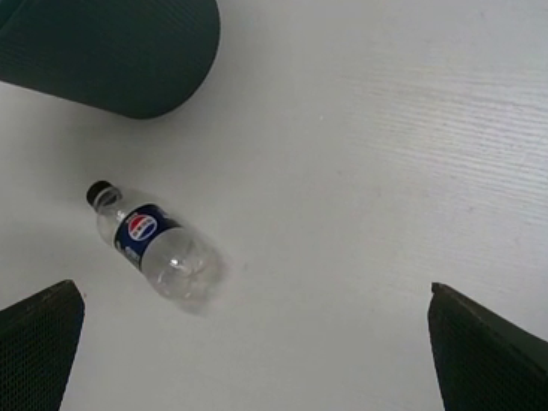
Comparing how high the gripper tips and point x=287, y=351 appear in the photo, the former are higher.
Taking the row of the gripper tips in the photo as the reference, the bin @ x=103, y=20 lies above it.
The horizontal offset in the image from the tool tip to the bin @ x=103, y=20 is 12.7 centimetres to the left.
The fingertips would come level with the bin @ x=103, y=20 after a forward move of 31.8 centimetres.
